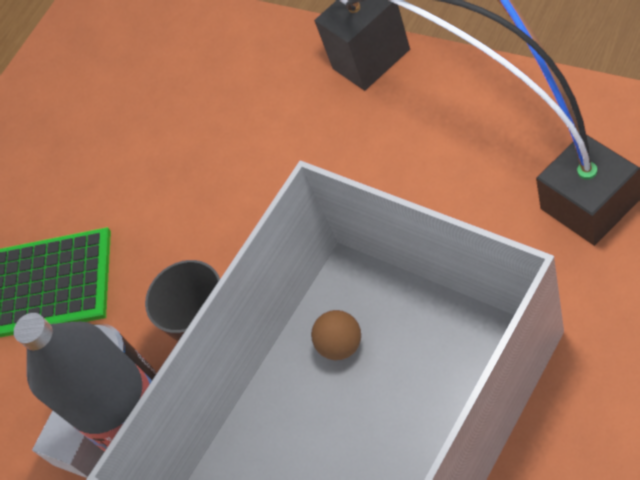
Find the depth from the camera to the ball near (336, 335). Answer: Around 1.147m
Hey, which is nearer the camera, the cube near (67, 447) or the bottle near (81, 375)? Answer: The bottle
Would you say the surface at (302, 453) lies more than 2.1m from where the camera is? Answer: No
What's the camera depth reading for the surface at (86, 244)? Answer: Around 1.355m
